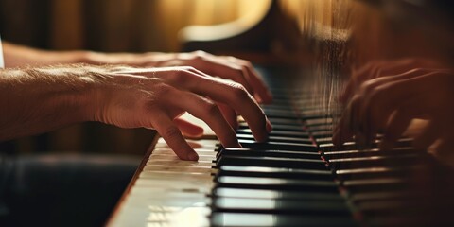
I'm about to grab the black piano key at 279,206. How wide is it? 0.009 m.
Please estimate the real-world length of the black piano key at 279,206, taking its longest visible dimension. 0.090 m.
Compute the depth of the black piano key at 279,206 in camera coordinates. 0.644 m.
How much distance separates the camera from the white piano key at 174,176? 0.711 m.
